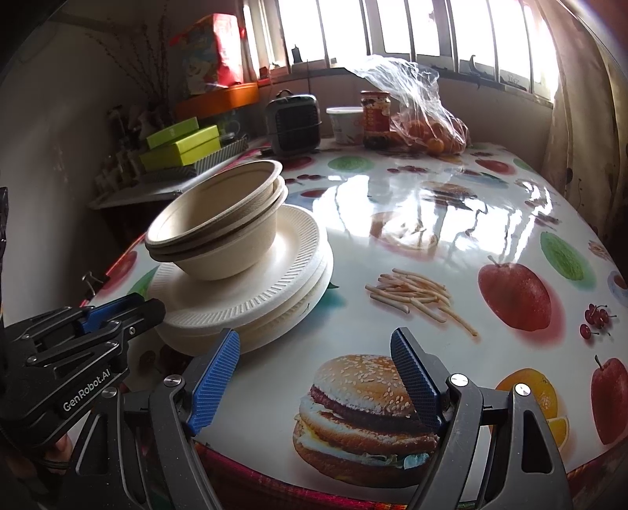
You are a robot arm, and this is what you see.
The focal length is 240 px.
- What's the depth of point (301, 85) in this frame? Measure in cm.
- 65.5 centimeters
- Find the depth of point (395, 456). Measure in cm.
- 9.3 centimeters
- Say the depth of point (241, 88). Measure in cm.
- 59.5 centimeters
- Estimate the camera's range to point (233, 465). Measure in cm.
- 9.9 centimeters
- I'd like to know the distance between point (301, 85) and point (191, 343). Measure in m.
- 0.846 meters
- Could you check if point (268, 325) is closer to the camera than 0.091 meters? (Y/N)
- N
